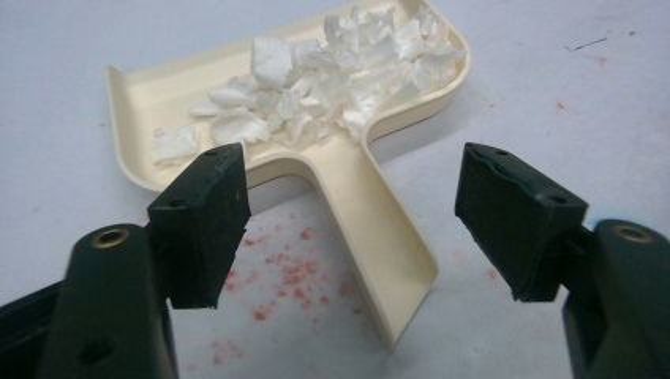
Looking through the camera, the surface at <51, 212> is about 16 centimetres away.
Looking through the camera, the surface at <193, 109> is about 18 centimetres away.
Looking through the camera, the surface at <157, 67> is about 20 centimetres away.
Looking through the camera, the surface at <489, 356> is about 12 centimetres away.
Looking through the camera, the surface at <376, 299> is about 13 centimetres away.
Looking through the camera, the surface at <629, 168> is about 16 centimetres away.
